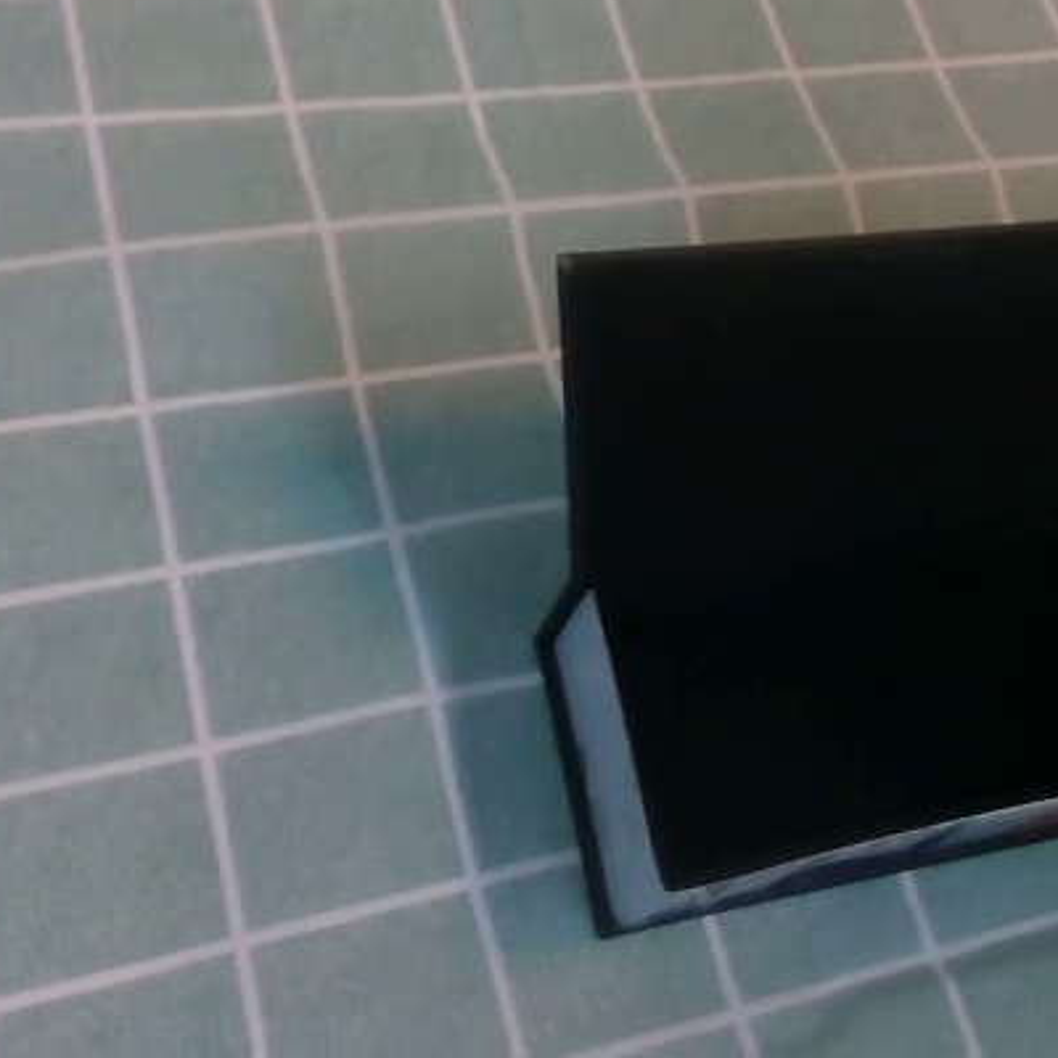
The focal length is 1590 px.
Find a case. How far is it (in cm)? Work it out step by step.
Position in the image: (908, 554)
Edge pixels: (865, 236), (939, 861)
Span in pixels = sqrt((939 - 865)^2 + (861 - 236)^2) = 629 px
Actual span: about 13.6 cm
Distance from the camera = focal length * actual span / span in pixels = 1590 * 13.6 / 629 = 34.4 cm
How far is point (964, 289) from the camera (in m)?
0.342
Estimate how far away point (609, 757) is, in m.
0.330
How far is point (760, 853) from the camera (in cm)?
31.3
